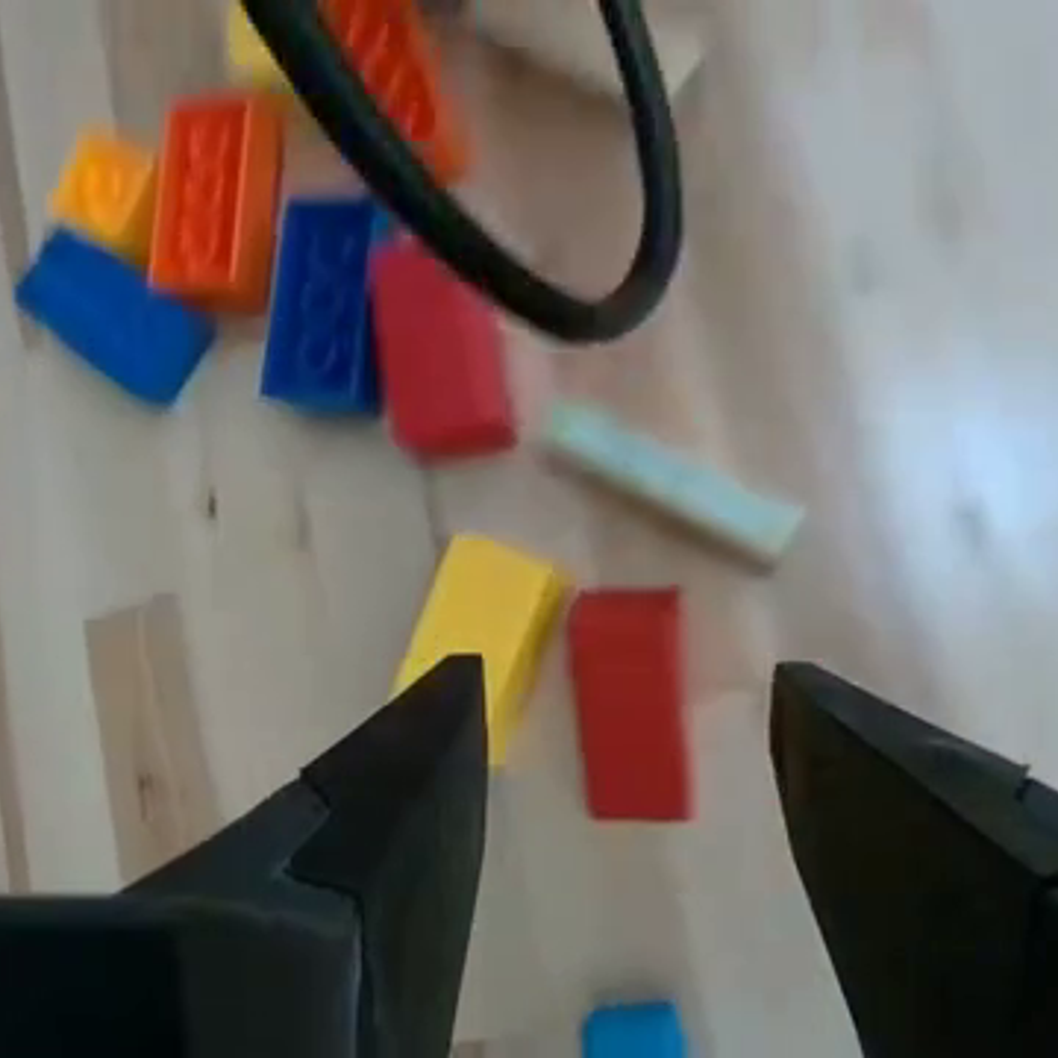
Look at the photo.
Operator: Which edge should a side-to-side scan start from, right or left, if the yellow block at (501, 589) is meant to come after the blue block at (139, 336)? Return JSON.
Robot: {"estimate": "left"}
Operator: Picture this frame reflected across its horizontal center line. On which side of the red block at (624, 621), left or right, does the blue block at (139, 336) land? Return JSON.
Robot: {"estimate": "left"}
